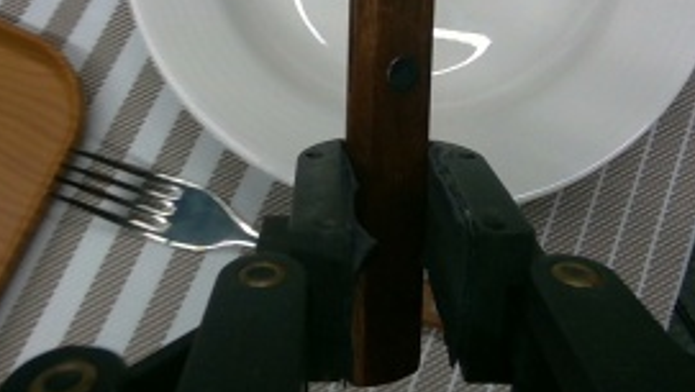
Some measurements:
(1) Which of point (x=550, y=336) and point (x=101, y=344) is at the front, depth-wise? Answer in a sentence.
Solution: The nearer one is point (x=550, y=336).
(2) Range to point (x=285, y=67)? Answer in a sentence.
Solution: I'd estimate 19.8cm.
(3) What is the distance between the camera and point (x=203, y=275)? Answer in a sentence.
Solution: I'd estimate 20.5cm.
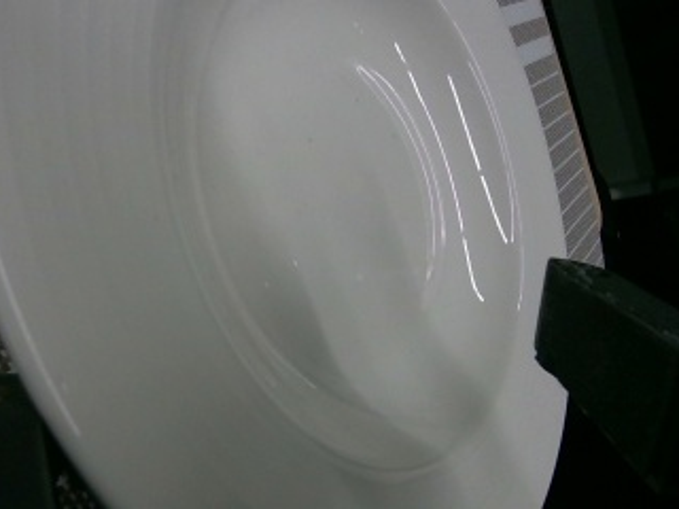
(4) Which of point (x=213, y=355) and point (x=391, y=213) is at the front, depth-wise? Answer in a sentence.
Solution: The nearer one is point (x=213, y=355).
(5) Range to point (x=279, y=469)? Answer in a sentence.
Solution: I'd estimate 10.1cm.
(6) What is the distance between the camera and point (x=209, y=308)? Answer in a sentence.
Solution: I'd estimate 10.7cm.
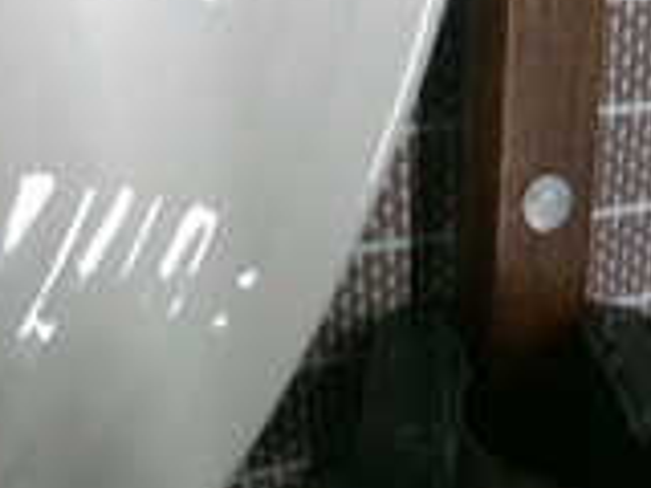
(7) Which of point (x=632, y=189) and point (x=567, y=298) is at the front, depth-wise? Answer in a sentence.
Solution: The nearer one is point (x=567, y=298).
(8) Range to point (x=299, y=445)? Answer in a sentence.
Solution: I'd estimate 8.8cm.
(9) What is the distance between the camera and point (x=514, y=172)? Answer in a sentence.
Solution: I'd estimate 7.8cm.
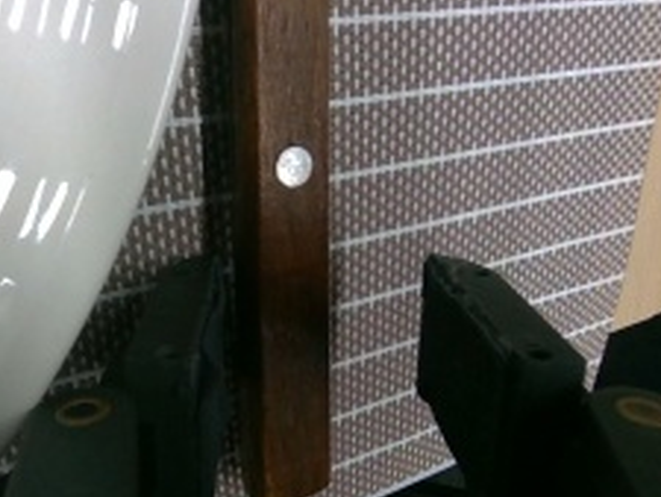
(10) Which of point (x=368, y=419) and point (x=644, y=433) is at the front, depth-wise? Answer in a sentence.
Solution: The nearer one is point (x=644, y=433).
(11) Range to point (x=509, y=139)? Answer in a sentence.
Solution: I'd estimate 13.1cm.
(12) What is the distance between the camera and point (x=589, y=227)? Answer in a sentence.
Solution: I'd estimate 15.3cm.
